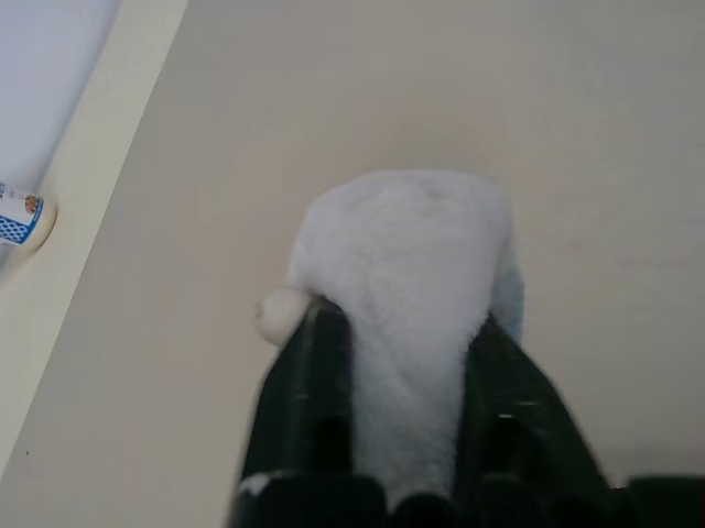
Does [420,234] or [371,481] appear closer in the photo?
[371,481]

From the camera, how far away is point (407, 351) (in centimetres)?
6.9

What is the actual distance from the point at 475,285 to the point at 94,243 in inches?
17.18

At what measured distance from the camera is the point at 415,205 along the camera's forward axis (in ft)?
0.271

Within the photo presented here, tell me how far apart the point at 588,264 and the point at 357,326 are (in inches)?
4.54

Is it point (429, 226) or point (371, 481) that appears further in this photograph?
point (429, 226)

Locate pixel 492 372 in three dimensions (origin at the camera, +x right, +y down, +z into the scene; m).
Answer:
(0.020, 0.015, 0.063)

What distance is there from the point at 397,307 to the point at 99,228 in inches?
17.07

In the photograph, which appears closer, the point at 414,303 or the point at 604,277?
the point at 414,303

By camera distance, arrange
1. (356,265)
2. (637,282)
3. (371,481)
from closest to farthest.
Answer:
(371,481) → (356,265) → (637,282)

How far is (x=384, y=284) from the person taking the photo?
0.245 feet

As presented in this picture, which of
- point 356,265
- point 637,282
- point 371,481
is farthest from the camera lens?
point 637,282

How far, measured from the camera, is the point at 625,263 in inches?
5.76

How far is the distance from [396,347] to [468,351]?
11 mm

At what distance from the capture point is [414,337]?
0.069 meters

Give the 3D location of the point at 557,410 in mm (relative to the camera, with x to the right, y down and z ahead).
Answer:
(30, 21, 63)

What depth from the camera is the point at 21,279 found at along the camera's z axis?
0.494m

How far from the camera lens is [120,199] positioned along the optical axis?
41.5 cm

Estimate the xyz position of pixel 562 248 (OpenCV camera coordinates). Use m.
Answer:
(0.077, -0.006, 0.159)

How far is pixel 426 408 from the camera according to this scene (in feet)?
0.218

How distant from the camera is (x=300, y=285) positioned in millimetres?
88
